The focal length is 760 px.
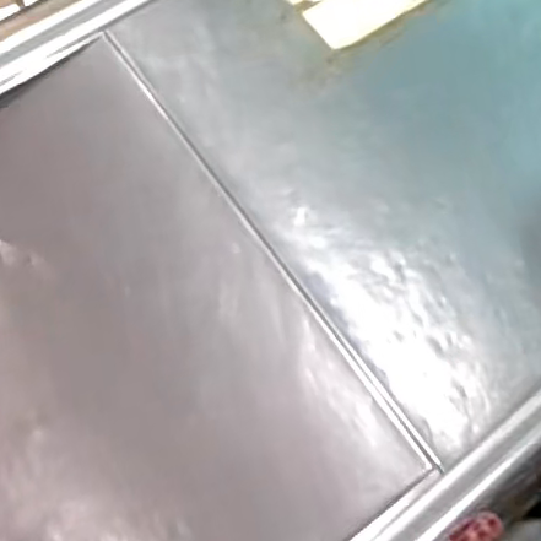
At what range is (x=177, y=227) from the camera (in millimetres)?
630

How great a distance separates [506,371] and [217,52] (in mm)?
359

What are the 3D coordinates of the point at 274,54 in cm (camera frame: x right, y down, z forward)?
(0.3, -19.1, 65.9)

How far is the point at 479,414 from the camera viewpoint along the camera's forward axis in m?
0.550

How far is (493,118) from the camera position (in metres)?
0.621

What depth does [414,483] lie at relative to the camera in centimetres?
54.3

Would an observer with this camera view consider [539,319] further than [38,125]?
No

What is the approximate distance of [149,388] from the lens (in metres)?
0.618

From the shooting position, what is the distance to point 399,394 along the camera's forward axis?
0.561m

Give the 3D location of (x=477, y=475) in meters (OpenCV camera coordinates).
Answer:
(0.140, 0.134, 0.531)

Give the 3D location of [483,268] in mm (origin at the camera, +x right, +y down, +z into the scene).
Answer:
(165, -2, 585)

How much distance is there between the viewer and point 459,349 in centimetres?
56.7

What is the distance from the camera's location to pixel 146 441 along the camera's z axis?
61.3 cm

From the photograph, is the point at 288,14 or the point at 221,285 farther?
the point at 288,14

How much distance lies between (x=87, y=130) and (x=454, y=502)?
41.6 centimetres

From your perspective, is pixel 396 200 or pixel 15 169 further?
pixel 15 169

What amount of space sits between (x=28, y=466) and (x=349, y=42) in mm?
423

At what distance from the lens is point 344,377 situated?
1.880ft

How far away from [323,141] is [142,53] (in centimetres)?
18.3

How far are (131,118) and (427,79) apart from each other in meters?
0.257

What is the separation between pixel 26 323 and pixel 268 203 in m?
0.217
